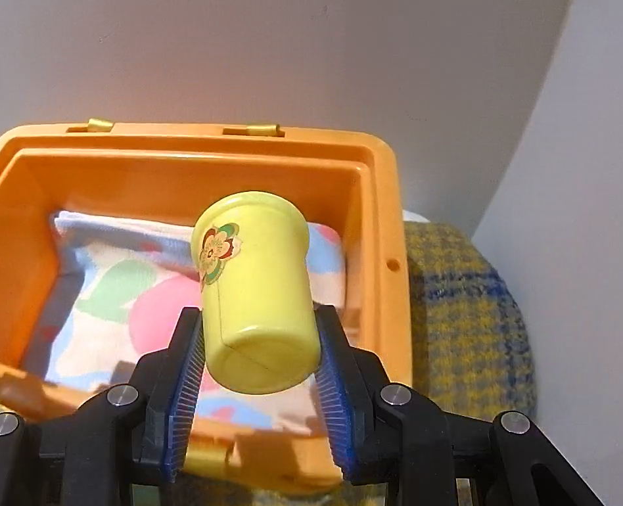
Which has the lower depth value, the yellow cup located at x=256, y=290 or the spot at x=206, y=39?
The yellow cup located at x=256, y=290.

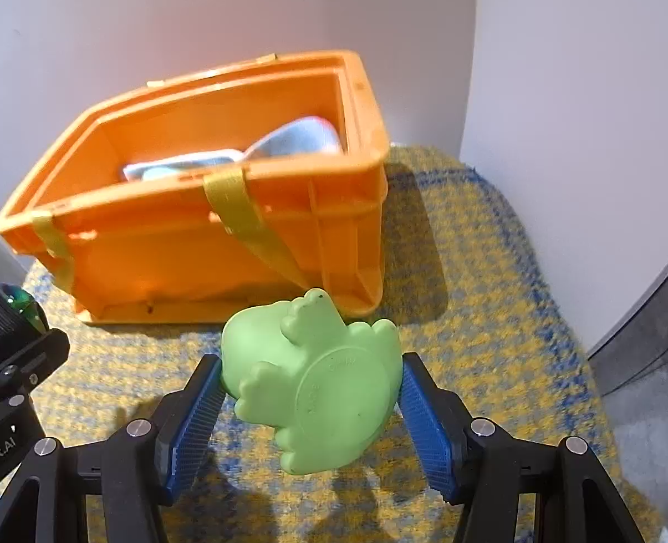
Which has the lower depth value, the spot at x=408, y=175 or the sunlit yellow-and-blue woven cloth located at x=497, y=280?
The sunlit yellow-and-blue woven cloth located at x=497, y=280.

